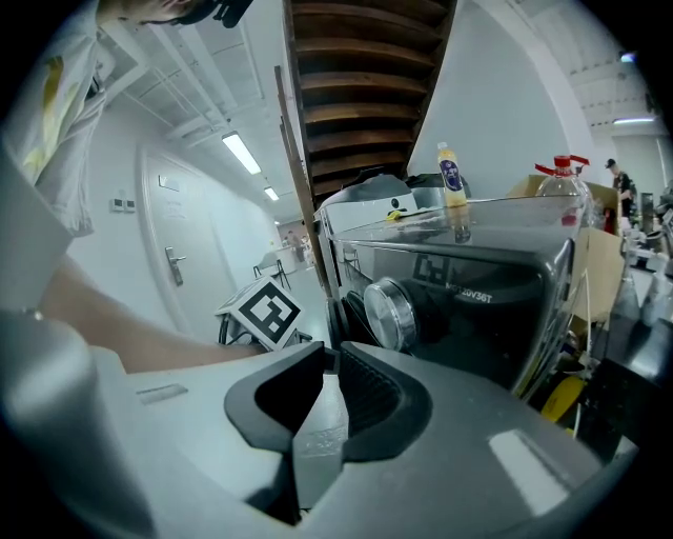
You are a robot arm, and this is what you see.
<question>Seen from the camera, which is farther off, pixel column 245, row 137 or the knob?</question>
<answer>Pixel column 245, row 137.</answer>
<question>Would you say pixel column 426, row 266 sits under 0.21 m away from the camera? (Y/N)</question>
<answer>Y.</answer>
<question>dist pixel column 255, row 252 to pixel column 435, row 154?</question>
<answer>3.19 m.</answer>
